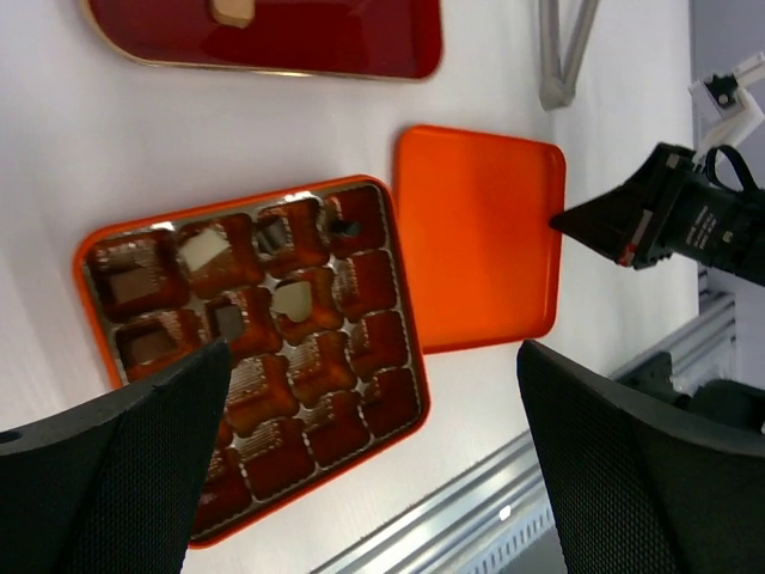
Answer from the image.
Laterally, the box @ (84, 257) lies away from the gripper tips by 135 millimeters to the left.
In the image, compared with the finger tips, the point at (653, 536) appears lower.
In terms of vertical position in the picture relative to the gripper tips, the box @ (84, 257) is further up.
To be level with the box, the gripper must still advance 69 millimeters.
